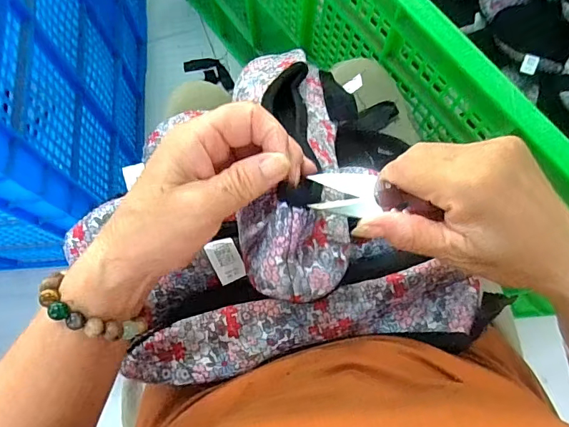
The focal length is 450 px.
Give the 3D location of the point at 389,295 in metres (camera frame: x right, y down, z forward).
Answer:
(0.071, 0.056, 0.307)

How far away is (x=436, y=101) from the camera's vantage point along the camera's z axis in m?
0.495

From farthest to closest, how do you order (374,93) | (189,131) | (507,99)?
(374,93) > (507,99) > (189,131)

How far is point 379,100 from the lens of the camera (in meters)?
0.470

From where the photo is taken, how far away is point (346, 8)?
533mm

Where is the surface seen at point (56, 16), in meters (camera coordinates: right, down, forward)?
(-0.316, -0.272, 0.629)

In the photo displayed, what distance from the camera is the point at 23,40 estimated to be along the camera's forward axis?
522 millimetres

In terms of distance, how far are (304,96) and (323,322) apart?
0.608 ft

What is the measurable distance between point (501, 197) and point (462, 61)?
0.777ft

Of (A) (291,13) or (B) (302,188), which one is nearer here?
(B) (302,188)

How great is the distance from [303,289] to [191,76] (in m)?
0.850

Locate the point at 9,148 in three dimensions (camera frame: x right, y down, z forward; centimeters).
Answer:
(-28.7, -6.8, 47.5)

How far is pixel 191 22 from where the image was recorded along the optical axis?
1062 millimetres

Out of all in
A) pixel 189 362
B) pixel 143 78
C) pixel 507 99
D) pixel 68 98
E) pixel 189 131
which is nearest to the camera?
pixel 189 131

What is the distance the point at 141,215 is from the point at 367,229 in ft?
0.381

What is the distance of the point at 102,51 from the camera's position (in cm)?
78.3

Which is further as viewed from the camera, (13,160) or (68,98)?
(68,98)

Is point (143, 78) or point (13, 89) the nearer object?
point (13, 89)

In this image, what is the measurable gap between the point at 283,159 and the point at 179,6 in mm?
1000

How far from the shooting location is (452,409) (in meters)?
0.225

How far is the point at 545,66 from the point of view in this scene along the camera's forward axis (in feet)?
2.366

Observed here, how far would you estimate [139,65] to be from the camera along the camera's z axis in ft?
3.294

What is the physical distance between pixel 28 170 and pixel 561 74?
0.750m
